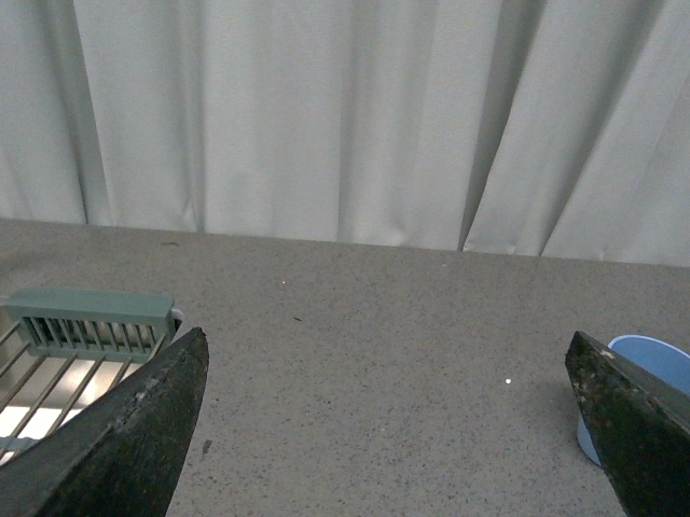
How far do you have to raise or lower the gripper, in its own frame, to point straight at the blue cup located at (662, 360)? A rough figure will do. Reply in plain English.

For the arm to point straight at the blue cup located at (662, 360), its up/down shift in the tool frame is 19 cm down.

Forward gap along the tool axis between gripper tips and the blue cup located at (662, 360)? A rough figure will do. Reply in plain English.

Only counting the approach direction, the blue cup located at (662, 360) is forward of the fingertip plane by 20 cm.

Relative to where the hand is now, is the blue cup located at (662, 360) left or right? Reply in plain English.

The blue cup located at (662, 360) lies to the gripper's right.

